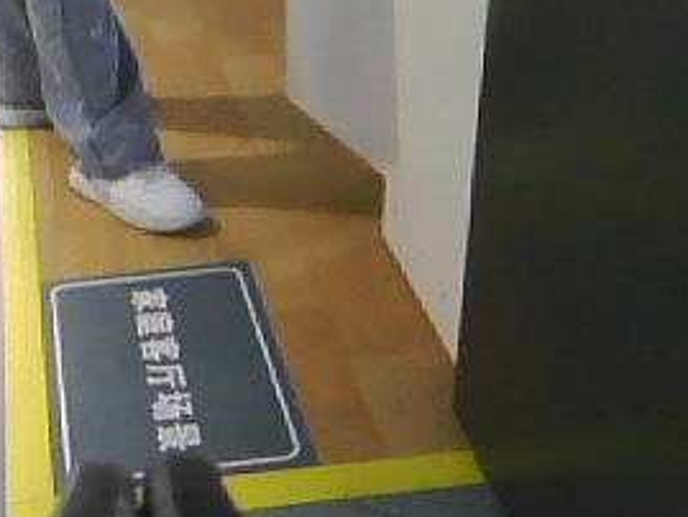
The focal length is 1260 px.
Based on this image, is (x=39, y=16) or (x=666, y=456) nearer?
(x=666, y=456)

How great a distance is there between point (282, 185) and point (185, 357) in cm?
46.1

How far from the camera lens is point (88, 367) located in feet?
5.36

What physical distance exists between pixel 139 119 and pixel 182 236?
0.668 ft

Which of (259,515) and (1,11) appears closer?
(259,515)

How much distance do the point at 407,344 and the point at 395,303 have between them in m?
0.09

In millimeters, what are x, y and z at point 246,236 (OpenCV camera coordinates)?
(-144, -32, 1902)

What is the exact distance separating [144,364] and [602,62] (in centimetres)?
82.0

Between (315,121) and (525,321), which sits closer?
(525,321)

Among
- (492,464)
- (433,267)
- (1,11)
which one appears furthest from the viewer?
(1,11)

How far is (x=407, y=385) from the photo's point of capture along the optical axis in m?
1.61

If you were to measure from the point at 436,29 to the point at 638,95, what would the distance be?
0.62 m

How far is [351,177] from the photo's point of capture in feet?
6.71

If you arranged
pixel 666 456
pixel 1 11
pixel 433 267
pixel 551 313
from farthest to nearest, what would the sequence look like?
1. pixel 1 11
2. pixel 433 267
3. pixel 551 313
4. pixel 666 456

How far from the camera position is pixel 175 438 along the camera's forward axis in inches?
59.86

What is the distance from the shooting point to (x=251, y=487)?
145.8 cm

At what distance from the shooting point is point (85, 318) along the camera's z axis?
172.0 cm

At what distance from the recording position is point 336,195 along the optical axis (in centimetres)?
199.8

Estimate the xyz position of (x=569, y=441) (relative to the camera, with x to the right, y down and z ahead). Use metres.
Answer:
(0.198, 0.163, 1.194)

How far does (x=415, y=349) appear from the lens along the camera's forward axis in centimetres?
167.2

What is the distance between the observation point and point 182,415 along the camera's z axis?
1558 millimetres

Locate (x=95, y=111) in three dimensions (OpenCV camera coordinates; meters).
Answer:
(-0.379, -0.227, 1.913)

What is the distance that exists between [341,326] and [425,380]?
0.15 m
